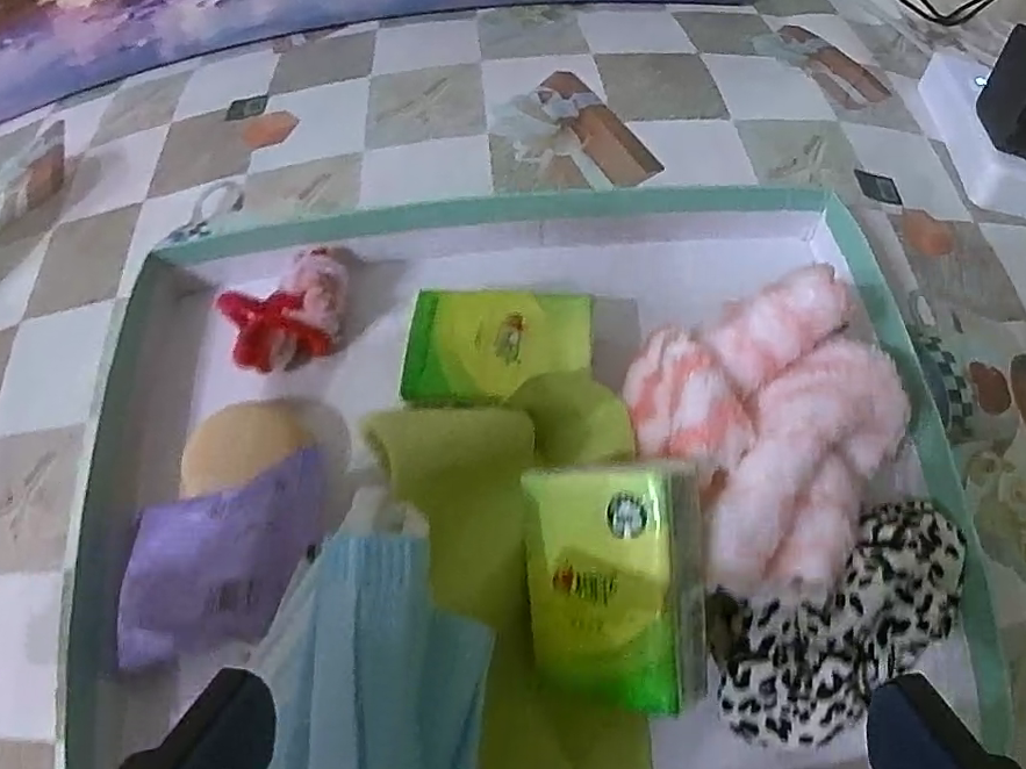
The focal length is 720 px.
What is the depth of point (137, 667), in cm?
19.9
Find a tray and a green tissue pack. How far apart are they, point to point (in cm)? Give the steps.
Tray: at (658, 257), depth ≈ 28.7 cm
Green tissue pack: at (612, 536), depth ≈ 17.7 cm
Offset in the image plane ≈ 10.8 cm
Depth offset = 28.7 - 17.7 = 11.0 cm
Total distance = √(offset in the image plane² + depth offset²) = √(10.8² + 11.0²) = 15.4 cm
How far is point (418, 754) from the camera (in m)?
0.145
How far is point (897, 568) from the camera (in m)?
0.184
